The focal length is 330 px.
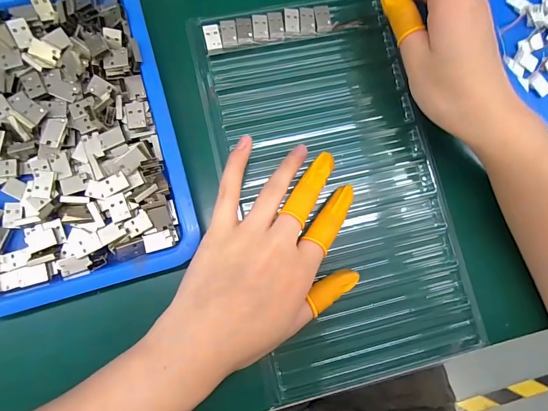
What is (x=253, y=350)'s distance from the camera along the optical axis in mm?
197

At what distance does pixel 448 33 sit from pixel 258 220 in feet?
0.527

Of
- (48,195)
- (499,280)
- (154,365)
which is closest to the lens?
(154,365)

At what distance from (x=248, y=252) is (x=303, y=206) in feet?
0.153

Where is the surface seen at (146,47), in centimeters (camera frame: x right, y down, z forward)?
(-8.9, -11.0, 23.4)

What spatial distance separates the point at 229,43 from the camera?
259 millimetres

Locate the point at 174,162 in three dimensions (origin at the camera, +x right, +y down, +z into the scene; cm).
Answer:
(-6.7, -2.9, 22.5)

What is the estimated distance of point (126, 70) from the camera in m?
0.233

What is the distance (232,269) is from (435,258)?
0.159m

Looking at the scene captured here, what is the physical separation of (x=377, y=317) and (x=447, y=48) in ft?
0.626

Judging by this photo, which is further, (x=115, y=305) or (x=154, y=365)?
(x=115, y=305)

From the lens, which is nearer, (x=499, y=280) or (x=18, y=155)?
(x=18, y=155)

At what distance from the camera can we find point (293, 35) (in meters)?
0.265

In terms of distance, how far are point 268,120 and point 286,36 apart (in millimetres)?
67

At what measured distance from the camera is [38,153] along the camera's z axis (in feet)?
0.738

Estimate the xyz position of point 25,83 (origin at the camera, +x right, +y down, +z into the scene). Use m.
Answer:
(-0.172, -0.084, 0.231)

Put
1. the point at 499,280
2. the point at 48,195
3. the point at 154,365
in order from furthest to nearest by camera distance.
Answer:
the point at 499,280
the point at 48,195
the point at 154,365

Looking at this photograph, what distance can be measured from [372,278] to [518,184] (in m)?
0.118

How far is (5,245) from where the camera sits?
0.225 m

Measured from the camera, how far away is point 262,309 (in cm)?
19.3

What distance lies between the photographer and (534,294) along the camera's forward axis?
0.252 metres

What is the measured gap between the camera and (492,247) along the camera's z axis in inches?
9.94

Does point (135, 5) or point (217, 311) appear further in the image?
point (135, 5)
